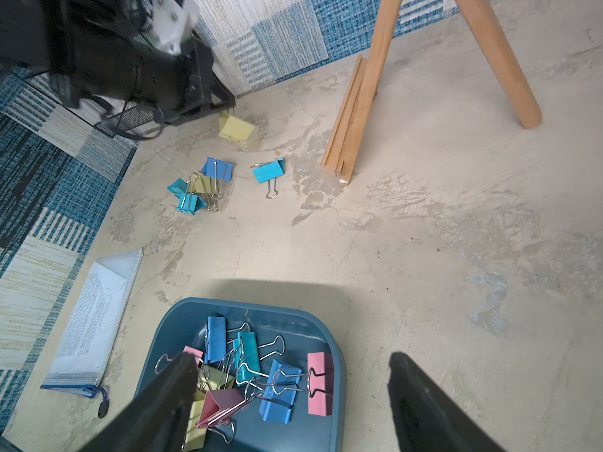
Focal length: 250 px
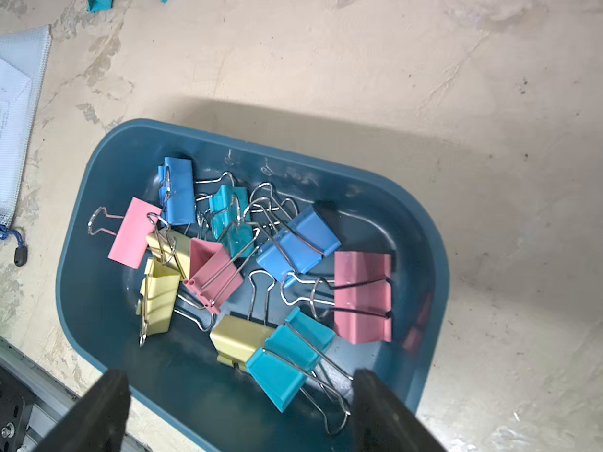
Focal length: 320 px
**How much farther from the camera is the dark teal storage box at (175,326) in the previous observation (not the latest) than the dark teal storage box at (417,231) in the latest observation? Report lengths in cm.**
16.1 centimeters

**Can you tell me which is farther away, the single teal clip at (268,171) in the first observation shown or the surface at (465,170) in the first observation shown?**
the single teal clip at (268,171) in the first observation shown

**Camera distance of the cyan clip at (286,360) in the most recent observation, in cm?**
20.7 centimeters

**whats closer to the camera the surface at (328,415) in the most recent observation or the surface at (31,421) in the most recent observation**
the surface at (328,415) in the most recent observation

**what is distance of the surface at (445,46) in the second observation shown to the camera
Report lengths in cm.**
23.3 centimeters

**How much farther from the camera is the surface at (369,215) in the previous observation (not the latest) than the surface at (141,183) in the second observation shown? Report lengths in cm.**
8.2 centimeters

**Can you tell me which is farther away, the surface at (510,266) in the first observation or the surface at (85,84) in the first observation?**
the surface at (510,266) in the first observation

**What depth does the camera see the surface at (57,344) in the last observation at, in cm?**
29.5 centimeters

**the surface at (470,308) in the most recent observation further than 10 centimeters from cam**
yes

